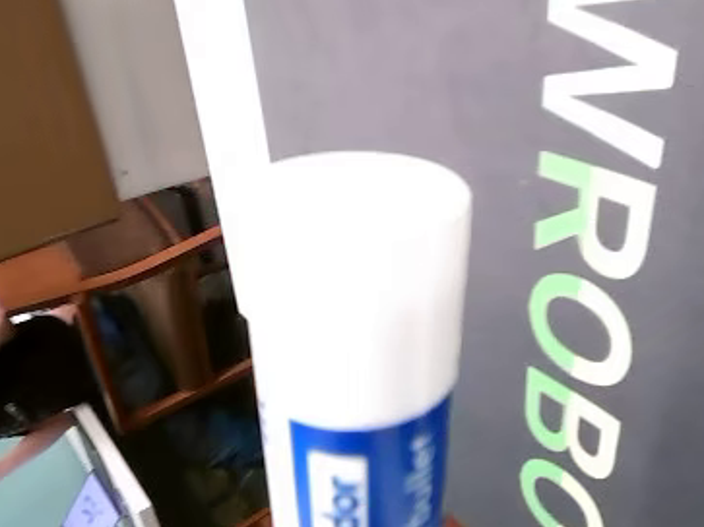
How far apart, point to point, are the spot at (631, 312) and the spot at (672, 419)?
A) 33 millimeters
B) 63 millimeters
A) 33 millimeters

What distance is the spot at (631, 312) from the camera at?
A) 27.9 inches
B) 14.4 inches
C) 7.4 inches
C) 7.4 inches

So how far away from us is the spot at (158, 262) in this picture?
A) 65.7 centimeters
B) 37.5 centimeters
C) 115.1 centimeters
C) 115.1 centimeters

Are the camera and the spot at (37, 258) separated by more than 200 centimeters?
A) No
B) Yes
A) No

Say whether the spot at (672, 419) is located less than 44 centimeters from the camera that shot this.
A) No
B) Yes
B) Yes

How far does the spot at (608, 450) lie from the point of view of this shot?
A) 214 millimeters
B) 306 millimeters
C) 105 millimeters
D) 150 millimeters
A) 214 millimeters

